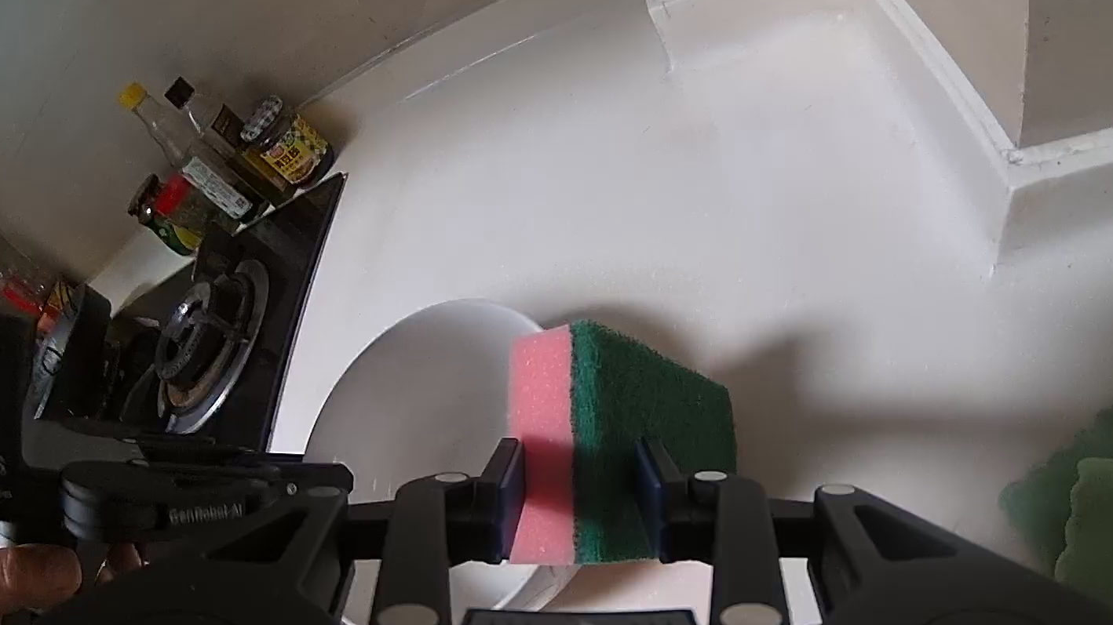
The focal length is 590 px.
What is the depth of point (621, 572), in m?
0.250
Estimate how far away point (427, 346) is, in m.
0.259
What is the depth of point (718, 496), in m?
0.091
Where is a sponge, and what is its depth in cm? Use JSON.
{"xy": [589, 390], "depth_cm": 13.5}
